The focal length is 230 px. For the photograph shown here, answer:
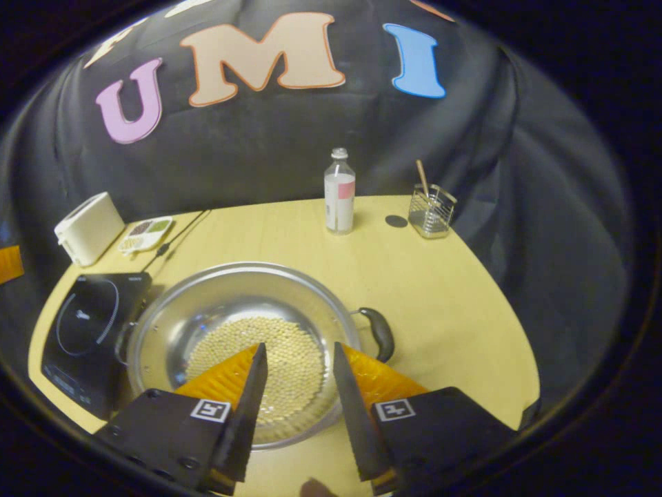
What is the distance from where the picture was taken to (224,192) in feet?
1.77

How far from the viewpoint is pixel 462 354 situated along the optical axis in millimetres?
238

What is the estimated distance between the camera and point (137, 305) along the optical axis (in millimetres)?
247

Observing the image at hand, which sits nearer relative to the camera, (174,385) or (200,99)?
(174,385)

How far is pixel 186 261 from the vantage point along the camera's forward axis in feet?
1.30

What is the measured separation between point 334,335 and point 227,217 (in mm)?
452

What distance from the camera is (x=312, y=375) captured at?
224 mm

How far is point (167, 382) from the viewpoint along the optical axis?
6.85 inches

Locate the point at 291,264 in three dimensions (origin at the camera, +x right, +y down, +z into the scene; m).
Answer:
(-0.071, 0.032, 0.393)

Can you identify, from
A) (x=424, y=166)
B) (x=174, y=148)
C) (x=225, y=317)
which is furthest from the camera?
(x=424, y=166)

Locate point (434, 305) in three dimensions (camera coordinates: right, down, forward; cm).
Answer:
(16.5, 9.9, 31.3)

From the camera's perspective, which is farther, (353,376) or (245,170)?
(245,170)

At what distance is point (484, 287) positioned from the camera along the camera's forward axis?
1.085 feet

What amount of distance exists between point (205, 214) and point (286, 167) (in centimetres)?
27.5

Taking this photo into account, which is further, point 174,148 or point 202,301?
point 174,148

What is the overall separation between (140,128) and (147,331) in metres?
0.58

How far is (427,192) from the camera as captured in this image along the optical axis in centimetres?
43.6

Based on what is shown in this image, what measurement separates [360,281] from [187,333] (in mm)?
286

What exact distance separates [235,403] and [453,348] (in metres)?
0.29

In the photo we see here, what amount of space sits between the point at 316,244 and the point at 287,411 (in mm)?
334

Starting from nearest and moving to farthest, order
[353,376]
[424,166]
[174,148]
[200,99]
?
[353,376]
[200,99]
[174,148]
[424,166]

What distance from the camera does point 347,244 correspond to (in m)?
0.44

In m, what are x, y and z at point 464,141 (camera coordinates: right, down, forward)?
(0.396, -0.343, 0.478)
